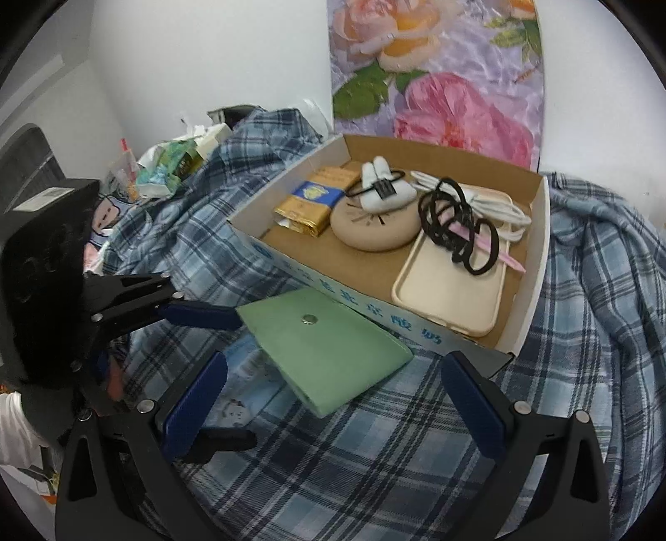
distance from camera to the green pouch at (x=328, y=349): 13.4 centimetres
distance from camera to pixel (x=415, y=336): 13.8 centimetres
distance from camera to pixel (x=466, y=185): 21.8 centimetres
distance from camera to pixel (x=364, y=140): 26.9 centimetres
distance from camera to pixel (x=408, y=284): 17.2 centimetres
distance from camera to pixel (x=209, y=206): 31.8 centimetres
